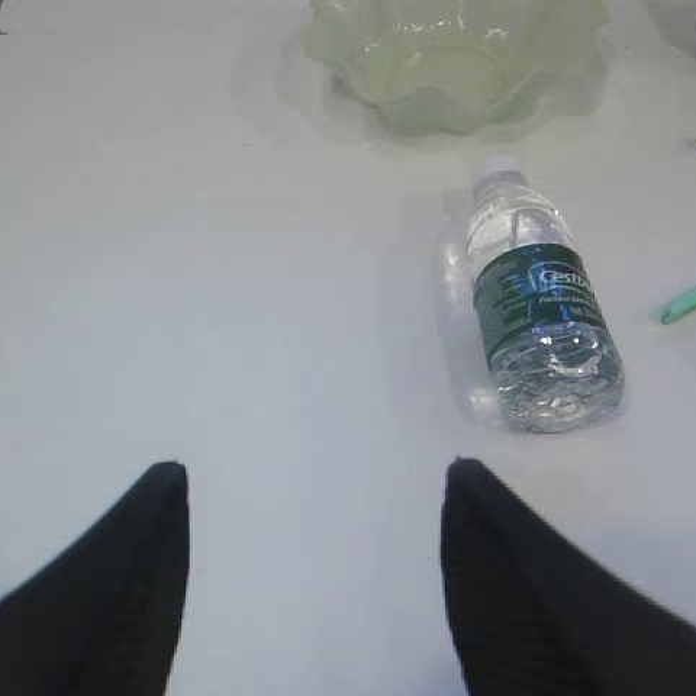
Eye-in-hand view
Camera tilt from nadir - 36°
